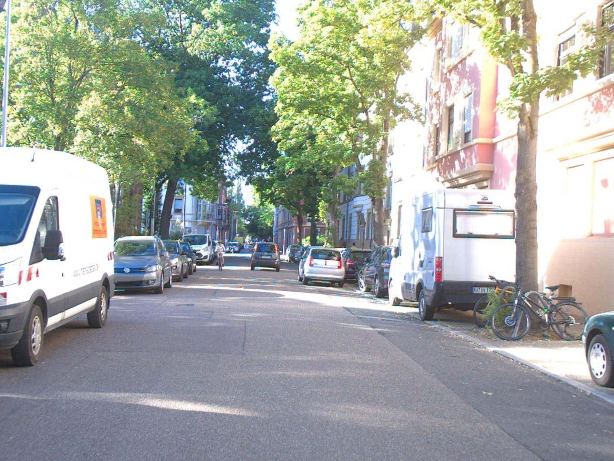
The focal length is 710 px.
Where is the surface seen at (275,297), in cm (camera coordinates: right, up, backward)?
(-87, -174, -1923)

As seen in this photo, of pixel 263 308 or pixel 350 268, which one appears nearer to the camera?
pixel 263 308

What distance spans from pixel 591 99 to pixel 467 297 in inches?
206

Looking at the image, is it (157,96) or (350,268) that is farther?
(350,268)

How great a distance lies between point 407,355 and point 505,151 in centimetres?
1417

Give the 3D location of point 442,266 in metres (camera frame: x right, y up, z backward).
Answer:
(2.88, -0.72, -15.32)

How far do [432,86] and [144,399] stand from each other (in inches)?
1122

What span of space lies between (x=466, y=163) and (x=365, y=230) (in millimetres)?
24316

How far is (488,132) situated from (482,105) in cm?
89

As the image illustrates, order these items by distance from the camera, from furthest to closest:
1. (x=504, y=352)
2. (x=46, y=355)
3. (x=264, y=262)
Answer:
(x=264, y=262) → (x=504, y=352) → (x=46, y=355)

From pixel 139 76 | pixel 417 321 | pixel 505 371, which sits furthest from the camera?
pixel 139 76

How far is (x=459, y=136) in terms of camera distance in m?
26.4

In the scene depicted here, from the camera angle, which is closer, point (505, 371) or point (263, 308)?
point (505, 371)

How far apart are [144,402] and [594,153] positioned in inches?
549

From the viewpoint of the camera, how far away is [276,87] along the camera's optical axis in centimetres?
3044

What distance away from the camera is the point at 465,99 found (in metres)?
26.2

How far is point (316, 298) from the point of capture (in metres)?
20.3

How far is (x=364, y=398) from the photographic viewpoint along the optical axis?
719cm

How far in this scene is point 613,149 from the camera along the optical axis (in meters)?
16.4

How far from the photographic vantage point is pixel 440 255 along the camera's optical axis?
49.8 ft

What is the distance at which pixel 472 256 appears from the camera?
15.4m

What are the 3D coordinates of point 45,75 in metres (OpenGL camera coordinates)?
(-8.83, 4.98, -23.61)

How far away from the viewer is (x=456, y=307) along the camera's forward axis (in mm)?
16896
